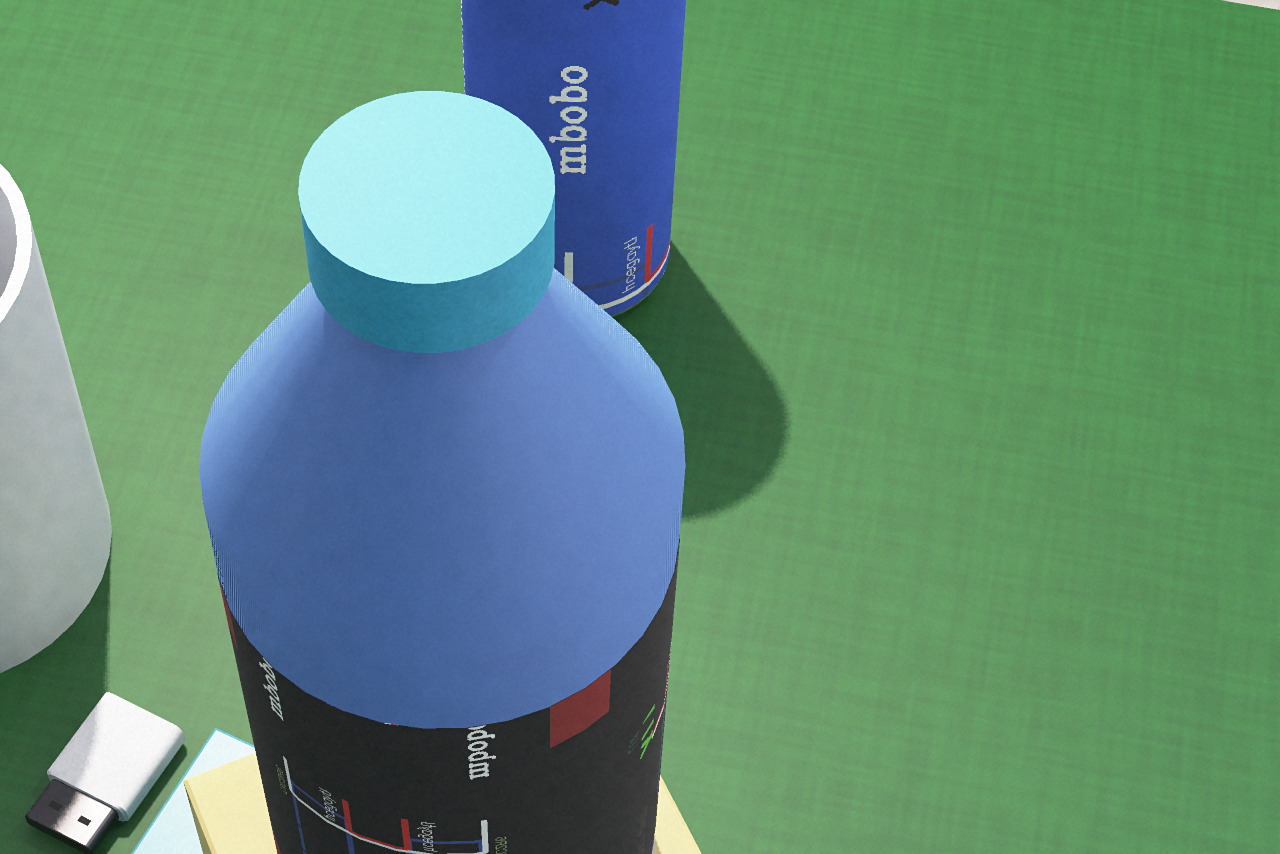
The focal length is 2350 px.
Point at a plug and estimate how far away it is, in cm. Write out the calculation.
Position in the image: (104, 773)
Opposite edges: (57, 839), (147, 711)
Size in pixels = sqrt((147 - 57)**2 + (839 - 711)**2) = 156 px
Real size ~ 3.5 cm
Distance = focal length * real size / size in pixels = 2350 * 3.5 / 156 = 52.7 cm
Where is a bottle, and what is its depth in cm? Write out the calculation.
Position in the image: (446, 511)
Opposite edges: (199, 472), (684, 472)
Size in pixels = 684 - 199 = 485 px
Real size ~ 6.5 cm
Distance = focal length * real size / size in pixels = 2350 * 6.5 / 485 = 31.5 cm
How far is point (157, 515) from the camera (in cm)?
58.1
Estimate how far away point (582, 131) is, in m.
0.555
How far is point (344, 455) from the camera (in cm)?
29.1
